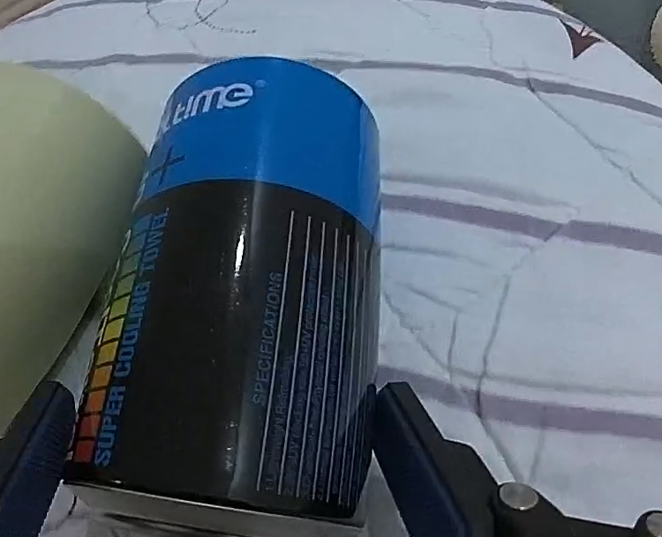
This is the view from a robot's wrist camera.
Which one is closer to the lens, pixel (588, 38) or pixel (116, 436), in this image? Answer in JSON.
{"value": "pixel (116, 436)"}

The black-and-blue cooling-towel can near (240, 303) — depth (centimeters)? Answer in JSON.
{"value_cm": 9.7}

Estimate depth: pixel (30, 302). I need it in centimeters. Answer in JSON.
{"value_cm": 13.3}

